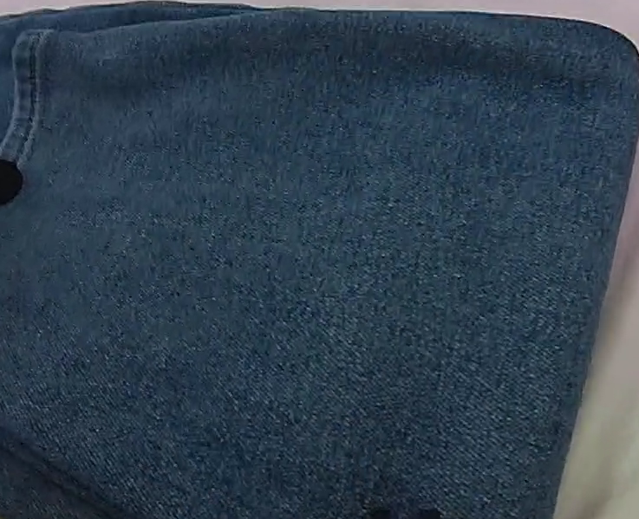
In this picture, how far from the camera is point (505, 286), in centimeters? About 14.4 centimeters from the camera.
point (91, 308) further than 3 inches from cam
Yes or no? Yes.
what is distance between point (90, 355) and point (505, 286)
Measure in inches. 4.1 inches
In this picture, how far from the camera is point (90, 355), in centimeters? It's 16.1 centimeters away.
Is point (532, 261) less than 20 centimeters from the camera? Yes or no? Yes.
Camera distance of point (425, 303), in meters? The camera is 0.144 meters from point (425, 303).
